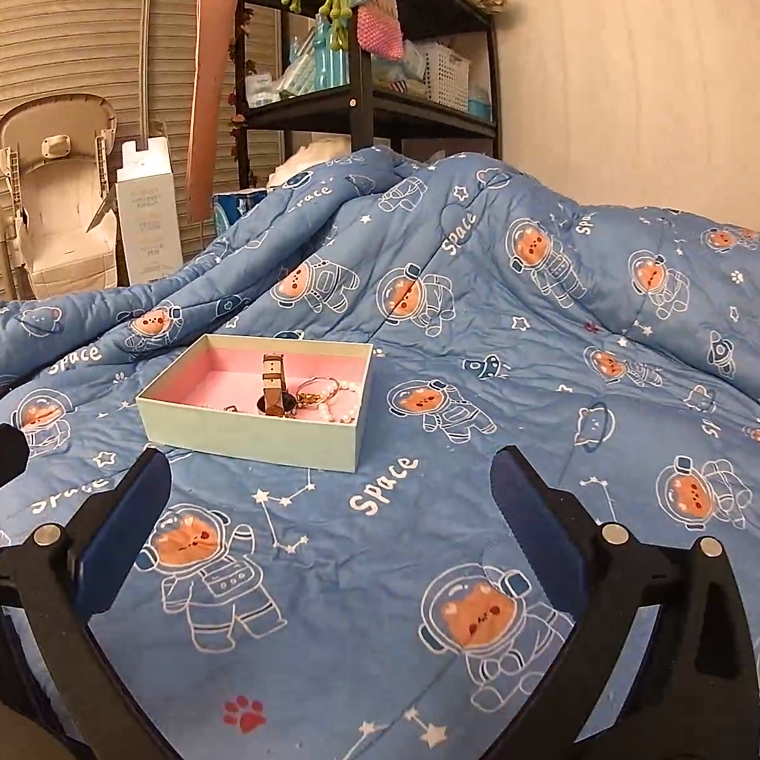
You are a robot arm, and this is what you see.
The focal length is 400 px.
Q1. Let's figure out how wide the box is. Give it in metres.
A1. Roughly 0.213 m.

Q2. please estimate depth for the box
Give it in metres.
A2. The depth is 0.312 m.

